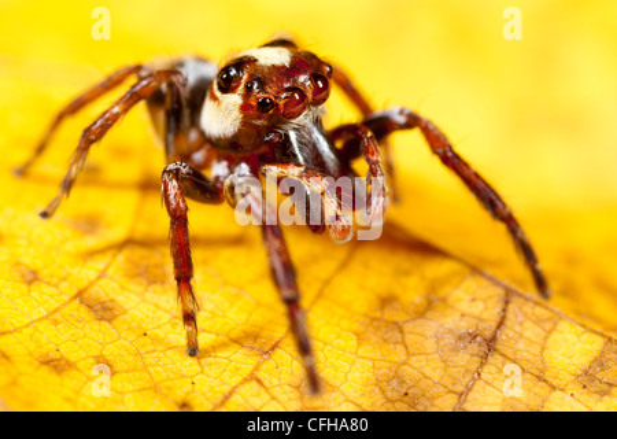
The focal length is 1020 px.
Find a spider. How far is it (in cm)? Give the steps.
Location: (254, 146)
Edge pixels: (61, 113), (513, 216)
Size in the image = sqrt((513 - 61)^2 + (216 - 113)^2) = 464 px
Real size: about 1.3 cm
Depth = focal length * real size / size in the image = 1020 * 1.3 / 464 = 2.9 cm
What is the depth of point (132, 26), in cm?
3.8
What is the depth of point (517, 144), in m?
0.035
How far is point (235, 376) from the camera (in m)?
0.024
